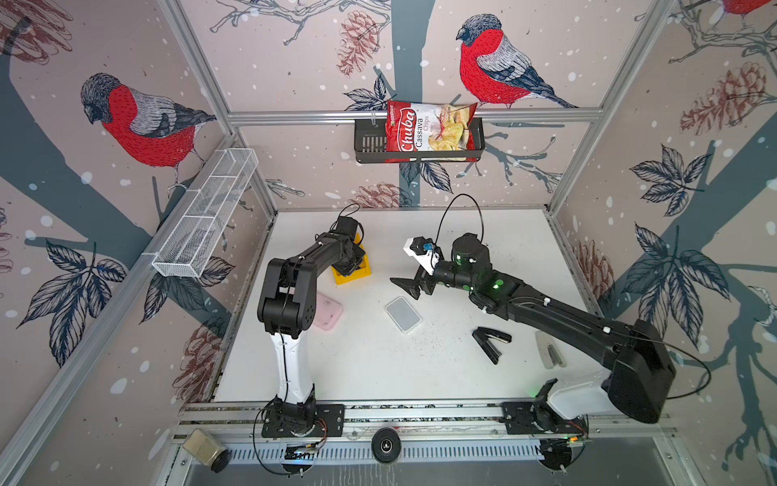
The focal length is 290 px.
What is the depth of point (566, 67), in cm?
85.9
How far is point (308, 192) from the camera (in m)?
1.222
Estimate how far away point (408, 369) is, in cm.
83.0
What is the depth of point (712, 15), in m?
0.623
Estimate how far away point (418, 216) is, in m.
1.231
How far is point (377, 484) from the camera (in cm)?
67.0
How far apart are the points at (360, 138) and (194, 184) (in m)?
0.491
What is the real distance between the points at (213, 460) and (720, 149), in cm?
128.0
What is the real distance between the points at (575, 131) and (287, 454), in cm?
127.5
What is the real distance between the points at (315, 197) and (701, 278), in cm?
119.5
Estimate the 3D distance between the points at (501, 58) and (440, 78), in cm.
18.1
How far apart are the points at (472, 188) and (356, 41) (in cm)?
66.9
